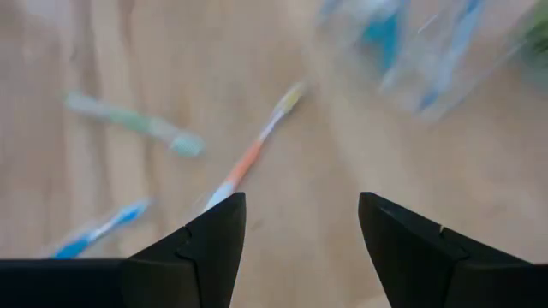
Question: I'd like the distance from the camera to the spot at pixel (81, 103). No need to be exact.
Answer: 12 in

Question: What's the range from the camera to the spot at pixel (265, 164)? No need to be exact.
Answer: 11 in

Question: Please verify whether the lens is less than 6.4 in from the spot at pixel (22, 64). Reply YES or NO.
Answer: NO

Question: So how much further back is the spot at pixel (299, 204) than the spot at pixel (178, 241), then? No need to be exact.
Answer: 7 in

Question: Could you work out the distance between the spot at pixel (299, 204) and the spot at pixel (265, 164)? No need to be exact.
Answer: 2 in

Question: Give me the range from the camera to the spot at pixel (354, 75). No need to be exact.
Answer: 11 in

